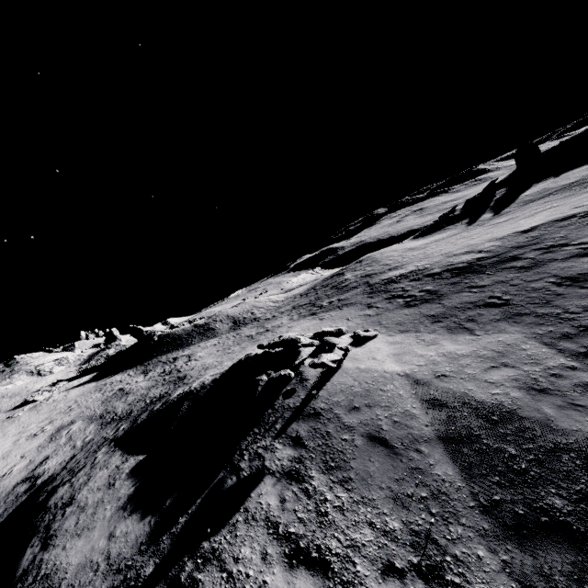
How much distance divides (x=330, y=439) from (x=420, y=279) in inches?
514

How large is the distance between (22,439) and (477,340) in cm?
3392

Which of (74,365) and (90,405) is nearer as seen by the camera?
(90,405)

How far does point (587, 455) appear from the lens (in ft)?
18.2

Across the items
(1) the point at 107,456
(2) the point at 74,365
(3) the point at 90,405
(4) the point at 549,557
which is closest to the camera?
(4) the point at 549,557

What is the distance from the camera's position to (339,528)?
612 cm

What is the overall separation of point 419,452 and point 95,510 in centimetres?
1062

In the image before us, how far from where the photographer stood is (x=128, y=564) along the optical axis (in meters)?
6.98

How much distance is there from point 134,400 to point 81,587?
19.4 metres

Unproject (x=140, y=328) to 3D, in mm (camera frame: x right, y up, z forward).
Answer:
(-24307, -5442, 46438)

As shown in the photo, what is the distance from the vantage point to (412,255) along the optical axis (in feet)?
86.1

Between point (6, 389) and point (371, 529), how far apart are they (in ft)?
189

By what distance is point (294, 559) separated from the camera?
5762mm

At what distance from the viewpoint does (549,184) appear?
32.3 m

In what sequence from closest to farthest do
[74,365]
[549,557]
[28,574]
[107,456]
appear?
[549,557]
[28,574]
[107,456]
[74,365]

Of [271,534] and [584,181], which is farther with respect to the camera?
[584,181]

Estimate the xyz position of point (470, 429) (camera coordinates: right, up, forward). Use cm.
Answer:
(425, -326, 707)

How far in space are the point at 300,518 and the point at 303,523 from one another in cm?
13

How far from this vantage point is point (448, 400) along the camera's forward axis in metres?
8.05

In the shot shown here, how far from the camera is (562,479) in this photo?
544cm

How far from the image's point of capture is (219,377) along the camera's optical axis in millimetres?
15148

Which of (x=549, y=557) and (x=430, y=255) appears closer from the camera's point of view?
(x=549, y=557)

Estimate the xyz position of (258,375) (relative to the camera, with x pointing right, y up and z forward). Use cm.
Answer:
(-145, -333, 1204)
